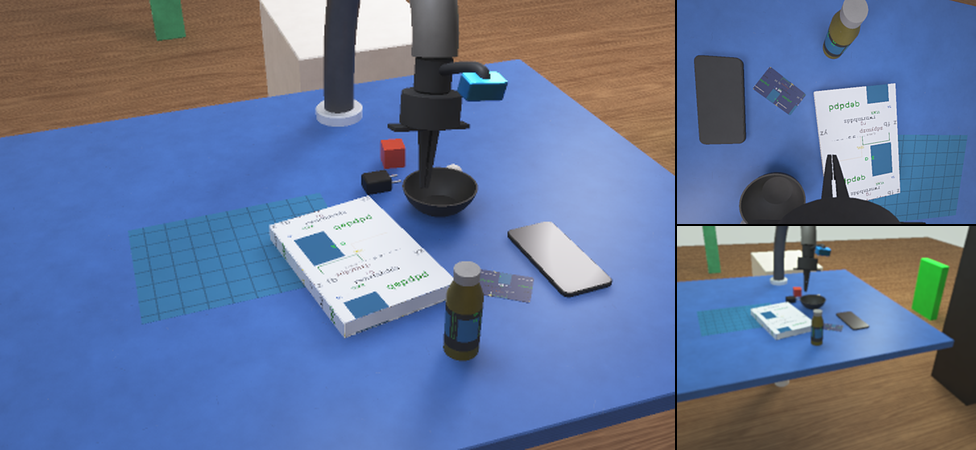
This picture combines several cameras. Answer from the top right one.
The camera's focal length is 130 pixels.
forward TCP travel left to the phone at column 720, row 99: 0.101 m
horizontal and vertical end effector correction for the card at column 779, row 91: 0.097 m to the left, then 0.057 m up
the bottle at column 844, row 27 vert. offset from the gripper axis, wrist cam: 0.147 m up
